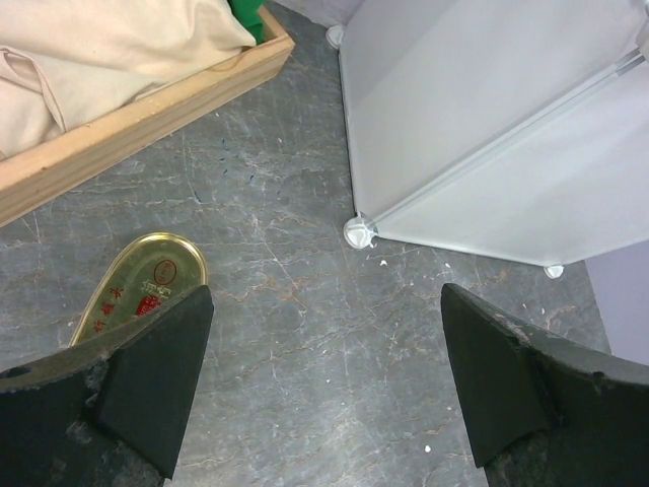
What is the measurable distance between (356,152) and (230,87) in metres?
0.16

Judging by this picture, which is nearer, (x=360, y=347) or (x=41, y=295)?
(x=41, y=295)

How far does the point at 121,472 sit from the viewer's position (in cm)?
8.8

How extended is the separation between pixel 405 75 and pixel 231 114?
0.625ft

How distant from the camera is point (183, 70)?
35.9 cm

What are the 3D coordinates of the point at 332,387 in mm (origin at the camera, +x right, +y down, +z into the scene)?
(1, 137, 376)

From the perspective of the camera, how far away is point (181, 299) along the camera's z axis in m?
0.13

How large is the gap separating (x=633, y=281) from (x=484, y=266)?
14.23 inches

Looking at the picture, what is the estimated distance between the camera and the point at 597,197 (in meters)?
0.41

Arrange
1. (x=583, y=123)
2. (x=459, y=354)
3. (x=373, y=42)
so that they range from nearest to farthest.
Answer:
(x=459, y=354) < (x=583, y=123) < (x=373, y=42)

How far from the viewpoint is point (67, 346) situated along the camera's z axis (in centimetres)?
27.7

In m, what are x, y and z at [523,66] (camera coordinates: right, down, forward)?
(0.146, -0.133, 0.297)

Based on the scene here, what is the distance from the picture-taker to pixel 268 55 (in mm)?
413

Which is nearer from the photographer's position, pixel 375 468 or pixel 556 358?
pixel 556 358

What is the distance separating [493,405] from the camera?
0.10 m

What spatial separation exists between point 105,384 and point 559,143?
34.0 cm

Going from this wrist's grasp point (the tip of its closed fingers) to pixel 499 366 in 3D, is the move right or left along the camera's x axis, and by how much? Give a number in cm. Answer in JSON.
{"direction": "right", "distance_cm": 4.2}

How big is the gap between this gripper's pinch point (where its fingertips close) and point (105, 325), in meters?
0.19

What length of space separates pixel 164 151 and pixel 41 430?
0.34m

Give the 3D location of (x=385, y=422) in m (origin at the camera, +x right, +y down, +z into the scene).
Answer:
(0.055, 0.179, 0.393)

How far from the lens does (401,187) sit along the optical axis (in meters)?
0.40

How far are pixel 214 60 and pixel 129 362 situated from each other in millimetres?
358

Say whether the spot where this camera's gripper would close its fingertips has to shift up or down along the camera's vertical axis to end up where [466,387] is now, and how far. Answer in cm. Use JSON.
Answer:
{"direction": "down", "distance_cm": 2.4}

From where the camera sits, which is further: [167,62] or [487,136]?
[167,62]

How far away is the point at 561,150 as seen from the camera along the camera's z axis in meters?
0.32

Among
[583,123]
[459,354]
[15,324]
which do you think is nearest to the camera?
[459,354]

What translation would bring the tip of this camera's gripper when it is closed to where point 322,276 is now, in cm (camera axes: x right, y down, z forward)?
(-0.6, 1.6, 26.5)
